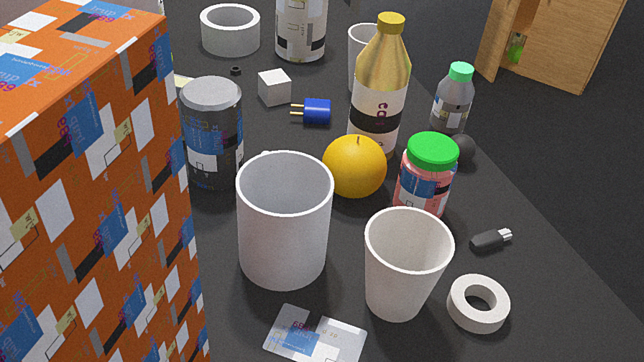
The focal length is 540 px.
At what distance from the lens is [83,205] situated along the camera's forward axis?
0.228 meters

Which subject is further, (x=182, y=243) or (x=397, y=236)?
(x=397, y=236)

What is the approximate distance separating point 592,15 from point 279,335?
211.5 cm

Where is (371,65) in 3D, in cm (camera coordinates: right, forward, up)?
(5.6, 61.0, 13.2)

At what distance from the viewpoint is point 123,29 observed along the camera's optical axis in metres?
0.237

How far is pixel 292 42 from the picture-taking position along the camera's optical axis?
0.841 m

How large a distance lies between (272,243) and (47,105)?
0.314 meters

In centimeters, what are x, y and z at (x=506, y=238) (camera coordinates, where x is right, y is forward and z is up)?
(20.7, 60.3, -6.4)

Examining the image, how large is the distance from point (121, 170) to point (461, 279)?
1.277 feet

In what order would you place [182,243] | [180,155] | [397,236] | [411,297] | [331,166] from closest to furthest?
[180,155] → [182,243] → [411,297] → [397,236] → [331,166]

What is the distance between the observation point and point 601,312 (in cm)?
54.8

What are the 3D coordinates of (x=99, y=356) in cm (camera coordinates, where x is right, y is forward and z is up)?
(-11.4, 27.6, -9.0)

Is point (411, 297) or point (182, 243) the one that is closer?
point (182, 243)

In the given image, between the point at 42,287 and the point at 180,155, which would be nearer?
the point at 42,287

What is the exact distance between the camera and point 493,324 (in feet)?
1.668

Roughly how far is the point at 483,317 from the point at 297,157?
23.5 cm

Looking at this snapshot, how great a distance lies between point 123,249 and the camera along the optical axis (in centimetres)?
27.0

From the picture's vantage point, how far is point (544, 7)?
7.219 feet

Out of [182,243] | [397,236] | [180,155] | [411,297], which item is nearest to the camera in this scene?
[180,155]

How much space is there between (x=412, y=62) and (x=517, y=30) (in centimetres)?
60.8

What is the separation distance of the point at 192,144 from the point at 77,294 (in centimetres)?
36.5

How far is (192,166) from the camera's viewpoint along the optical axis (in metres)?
0.619

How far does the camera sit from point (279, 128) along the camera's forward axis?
737 mm
